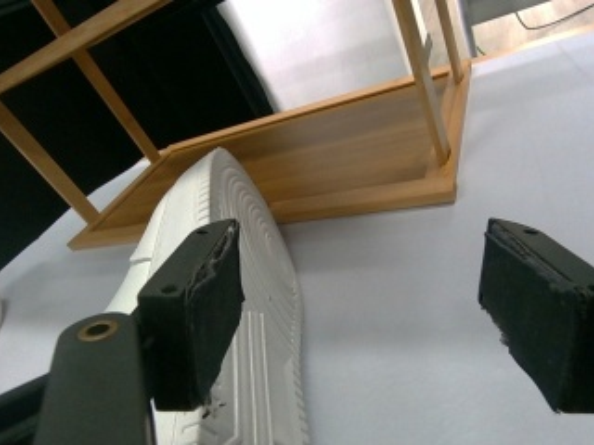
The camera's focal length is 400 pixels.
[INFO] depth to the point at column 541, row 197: 23.5 cm
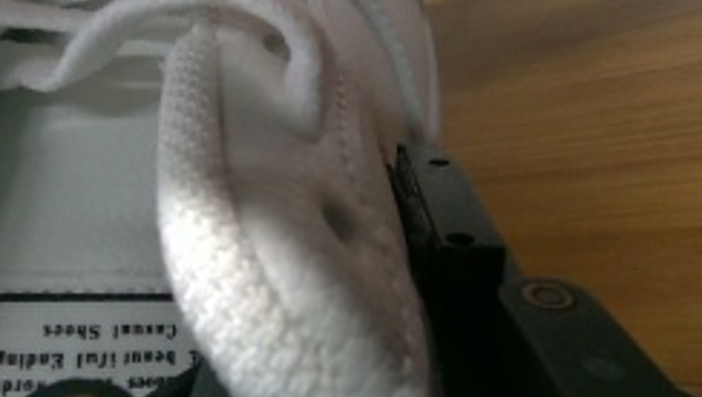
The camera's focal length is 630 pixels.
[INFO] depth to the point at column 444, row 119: 22.8 cm
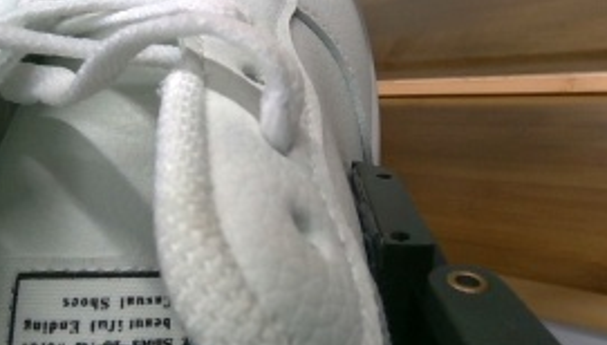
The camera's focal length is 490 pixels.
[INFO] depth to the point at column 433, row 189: 39.5 cm
